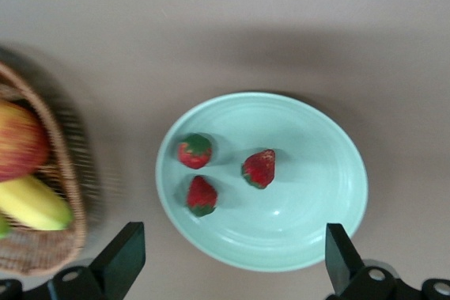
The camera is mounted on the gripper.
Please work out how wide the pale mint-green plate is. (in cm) 19.8cm
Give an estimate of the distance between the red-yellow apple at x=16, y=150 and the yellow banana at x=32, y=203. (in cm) 7.1cm
